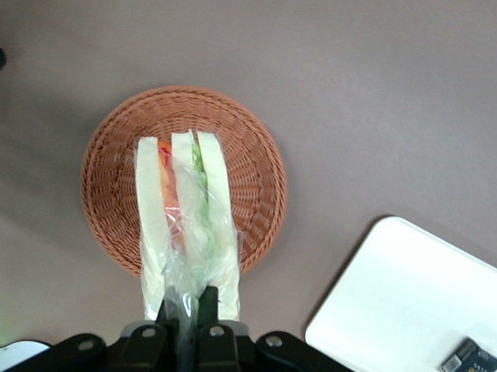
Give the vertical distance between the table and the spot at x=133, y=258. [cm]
4.9

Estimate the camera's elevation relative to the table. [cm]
53.3

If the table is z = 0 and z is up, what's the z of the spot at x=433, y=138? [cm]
0.0

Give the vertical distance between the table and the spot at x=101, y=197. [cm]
3.9

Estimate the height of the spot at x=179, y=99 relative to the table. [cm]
4.6

